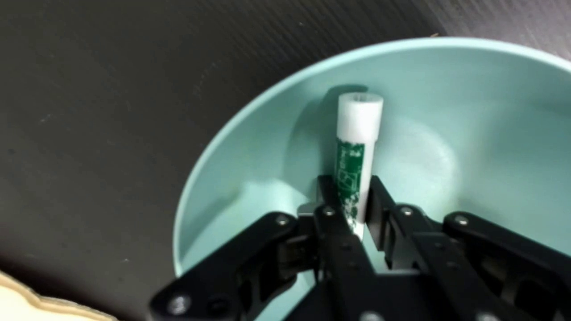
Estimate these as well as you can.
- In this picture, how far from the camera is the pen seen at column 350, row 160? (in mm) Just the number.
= 143
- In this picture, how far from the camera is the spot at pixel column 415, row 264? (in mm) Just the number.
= 101
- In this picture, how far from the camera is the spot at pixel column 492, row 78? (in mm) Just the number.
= 128
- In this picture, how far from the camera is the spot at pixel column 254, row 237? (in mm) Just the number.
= 109
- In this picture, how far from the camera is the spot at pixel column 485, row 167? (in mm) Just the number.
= 168
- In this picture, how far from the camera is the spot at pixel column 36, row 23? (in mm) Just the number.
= 152
